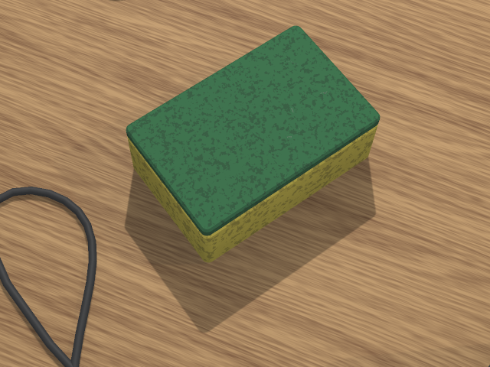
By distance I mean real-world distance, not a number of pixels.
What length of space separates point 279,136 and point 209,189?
0.042 meters

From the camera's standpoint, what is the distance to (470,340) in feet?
1.375

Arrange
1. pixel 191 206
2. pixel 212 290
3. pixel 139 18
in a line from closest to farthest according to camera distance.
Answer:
pixel 191 206, pixel 212 290, pixel 139 18

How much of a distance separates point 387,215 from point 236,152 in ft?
0.283

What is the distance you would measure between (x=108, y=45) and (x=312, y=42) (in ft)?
0.380

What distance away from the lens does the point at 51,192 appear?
1.456ft

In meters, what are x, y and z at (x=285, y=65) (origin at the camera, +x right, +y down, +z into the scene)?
(0.020, -0.057, 0.435)

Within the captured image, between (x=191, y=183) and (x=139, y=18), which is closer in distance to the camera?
(x=191, y=183)

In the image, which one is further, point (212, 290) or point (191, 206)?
point (212, 290)

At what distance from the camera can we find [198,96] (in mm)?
427

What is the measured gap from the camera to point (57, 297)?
425 mm

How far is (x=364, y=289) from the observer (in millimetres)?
429

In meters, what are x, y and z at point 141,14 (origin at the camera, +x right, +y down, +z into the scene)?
(-0.057, -0.092, 0.496)

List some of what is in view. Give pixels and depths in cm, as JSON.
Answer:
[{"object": "sponge", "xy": [252, 141], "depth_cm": 41.7}]

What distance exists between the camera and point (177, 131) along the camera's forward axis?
1.372 ft

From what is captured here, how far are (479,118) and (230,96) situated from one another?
0.136m

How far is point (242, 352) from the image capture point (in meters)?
0.415

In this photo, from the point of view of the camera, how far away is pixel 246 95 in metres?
0.427
